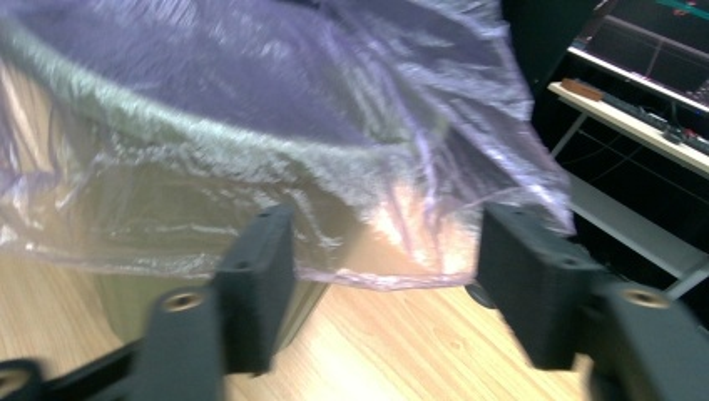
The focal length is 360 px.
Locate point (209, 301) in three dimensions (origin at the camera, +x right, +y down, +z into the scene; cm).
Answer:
(-2.6, 1.9, 6.6)

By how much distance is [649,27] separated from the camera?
1.408 meters

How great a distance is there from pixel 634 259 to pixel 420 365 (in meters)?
2.022

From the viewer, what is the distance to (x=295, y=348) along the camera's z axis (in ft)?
0.922

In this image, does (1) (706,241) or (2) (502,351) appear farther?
(1) (706,241)

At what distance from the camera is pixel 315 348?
28.7 centimetres

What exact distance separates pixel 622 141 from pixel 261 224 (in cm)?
199.9

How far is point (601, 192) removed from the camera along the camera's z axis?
66.85 inches

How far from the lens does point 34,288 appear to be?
248 mm

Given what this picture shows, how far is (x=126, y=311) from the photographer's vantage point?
8.49 inches

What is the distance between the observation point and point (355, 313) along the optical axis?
1.074 ft

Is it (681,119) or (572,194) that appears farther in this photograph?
(572,194)

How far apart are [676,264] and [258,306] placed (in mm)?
2064

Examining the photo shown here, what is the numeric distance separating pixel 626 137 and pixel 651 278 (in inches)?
28.44

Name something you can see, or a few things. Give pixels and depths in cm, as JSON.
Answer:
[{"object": "keyboard", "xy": [626, 104], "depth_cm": 144.8}]

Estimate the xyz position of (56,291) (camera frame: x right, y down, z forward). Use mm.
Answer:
(-207, 64, 251)

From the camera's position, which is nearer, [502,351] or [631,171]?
[502,351]

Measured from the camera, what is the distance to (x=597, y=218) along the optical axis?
1692mm
